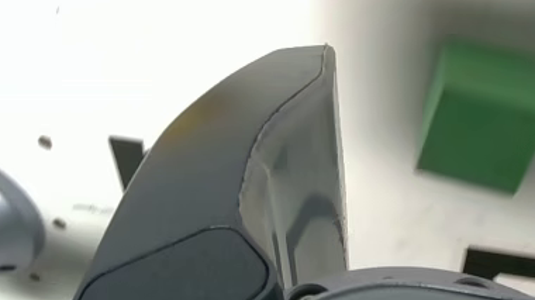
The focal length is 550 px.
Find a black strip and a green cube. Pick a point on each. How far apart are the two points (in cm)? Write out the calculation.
Black strip: at (487, 264), depth ≈ 28.6 cm
Green cube: at (490, 102), depth ≈ 18.9 cm
Gap across the image ≈ 8.9 cm
Depth gap = 28.6 - 18.9 = 9.7 cm
Straight-line distance = √(gap across the image² + depth gap²) = √(8.9² + 9.7²) = 13.2 cm
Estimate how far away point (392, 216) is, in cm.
28.0
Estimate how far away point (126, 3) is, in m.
0.242
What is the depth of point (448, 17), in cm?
21.6
